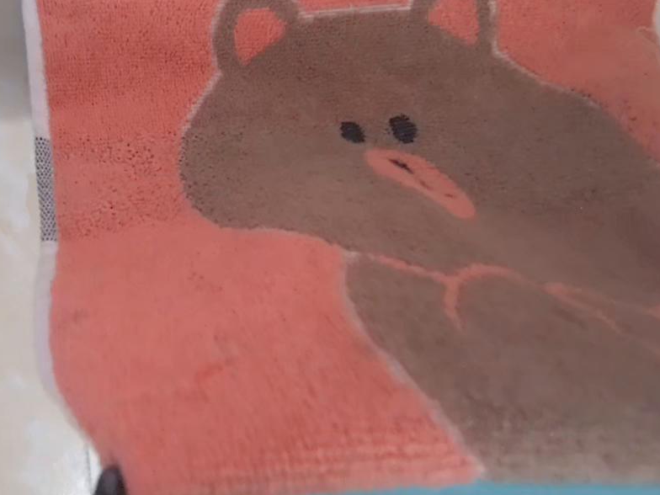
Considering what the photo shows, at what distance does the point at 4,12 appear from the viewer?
0.19 meters

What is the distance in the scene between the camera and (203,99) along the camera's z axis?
0.705 feet

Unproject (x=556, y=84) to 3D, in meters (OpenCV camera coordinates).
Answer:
(0.083, -0.061, 0.258)

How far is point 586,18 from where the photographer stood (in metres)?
0.27

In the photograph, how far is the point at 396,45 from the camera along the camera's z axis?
0.24 meters

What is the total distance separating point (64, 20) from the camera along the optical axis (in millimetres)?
192

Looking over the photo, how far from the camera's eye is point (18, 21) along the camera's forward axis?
0.20 metres

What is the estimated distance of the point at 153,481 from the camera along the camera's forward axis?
0.08 m

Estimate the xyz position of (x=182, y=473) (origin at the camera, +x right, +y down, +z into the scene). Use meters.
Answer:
(-0.023, 0.032, 0.086)

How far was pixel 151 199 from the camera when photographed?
0.20 metres

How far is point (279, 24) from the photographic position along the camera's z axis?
0.737 ft
